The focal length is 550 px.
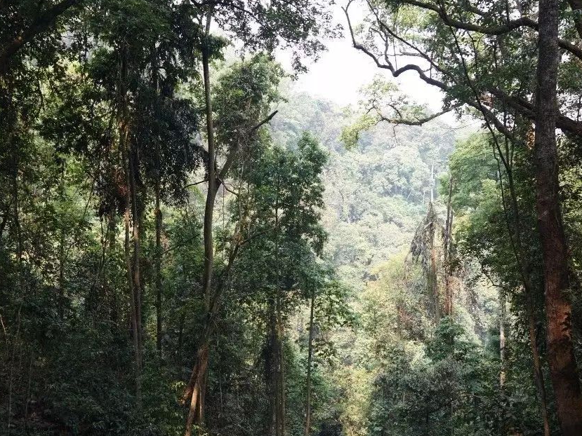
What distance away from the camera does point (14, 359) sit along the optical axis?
921cm

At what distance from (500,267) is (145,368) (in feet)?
22.7

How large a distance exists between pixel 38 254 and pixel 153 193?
107 inches

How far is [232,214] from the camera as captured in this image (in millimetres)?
13780

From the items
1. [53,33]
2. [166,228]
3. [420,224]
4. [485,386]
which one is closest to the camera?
[485,386]

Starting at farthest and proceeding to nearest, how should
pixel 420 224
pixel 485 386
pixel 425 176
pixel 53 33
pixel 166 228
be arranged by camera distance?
pixel 425 176 > pixel 420 224 > pixel 166 228 > pixel 53 33 > pixel 485 386

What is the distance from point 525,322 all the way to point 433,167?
47578 mm

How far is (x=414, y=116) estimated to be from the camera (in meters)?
12.1

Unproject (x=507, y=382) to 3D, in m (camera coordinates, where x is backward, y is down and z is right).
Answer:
(-10.41, 3.09, 4.06)

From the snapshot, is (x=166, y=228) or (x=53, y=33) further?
(x=166, y=228)

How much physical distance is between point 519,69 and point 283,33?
4490 millimetres

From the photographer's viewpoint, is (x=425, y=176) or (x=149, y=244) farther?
(x=425, y=176)

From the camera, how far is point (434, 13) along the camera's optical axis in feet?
33.3

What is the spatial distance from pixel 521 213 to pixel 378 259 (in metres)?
27.2

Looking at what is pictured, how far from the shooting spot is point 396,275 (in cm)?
2046

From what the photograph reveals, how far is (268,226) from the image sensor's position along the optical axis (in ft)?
41.8

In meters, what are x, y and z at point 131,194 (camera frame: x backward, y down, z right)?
(-10.79, -0.46, -3.15)

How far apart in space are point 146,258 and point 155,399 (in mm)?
3279

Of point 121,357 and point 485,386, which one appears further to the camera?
point 121,357

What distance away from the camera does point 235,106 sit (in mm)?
12768

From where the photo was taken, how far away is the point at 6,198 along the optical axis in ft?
36.2

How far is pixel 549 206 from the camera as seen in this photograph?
6.02 m

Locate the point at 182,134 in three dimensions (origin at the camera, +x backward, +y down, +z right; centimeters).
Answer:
(-1182, -178, -233)
